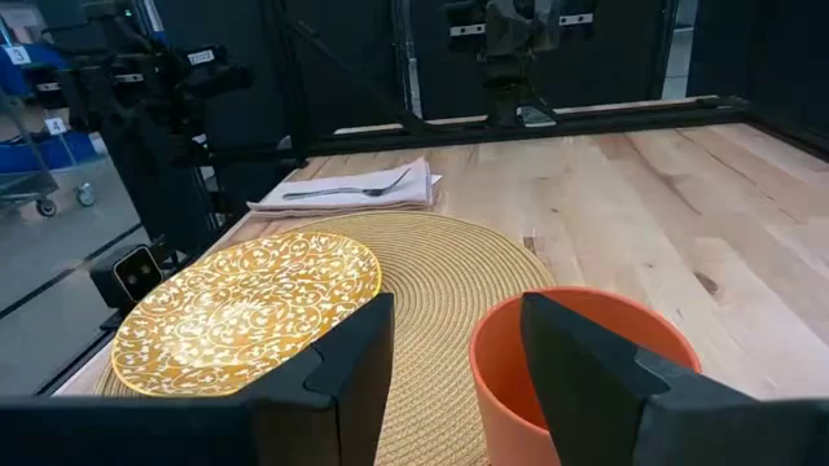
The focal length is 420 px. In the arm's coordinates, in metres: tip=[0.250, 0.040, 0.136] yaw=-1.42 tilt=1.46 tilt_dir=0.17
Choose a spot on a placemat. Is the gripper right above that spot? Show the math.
Placemat: pixel (454, 266)
Spot straight below the gripper: below the picture
Error right in the picture: about 0.005 m
Error up in the picture: about 0.251 m
Picture right, in the arm's axes = (cos(yaw), sin(yaw)) = (cos(-1.42), sin(-1.42)) = (0.150, -0.989)
Picture up, in the arm's axes = (-sin(yaw), cos(yaw)) = (0.989, 0.150)
Move = error right * picture right + error up * picture up = 0.005 * (0.150, -0.989) + 0.251 * (0.989, 0.150) = (0.249, 0.033) m
New position = tip + move = (0.250, 0.040) + (0.249, 0.033) = (0.499, 0.073) m
Length of the move = sqrt(0.249^2 + 0.033^2) = 0.251 m
Lined up (within 0.02 m)? 0.251 >= 0.02, so no
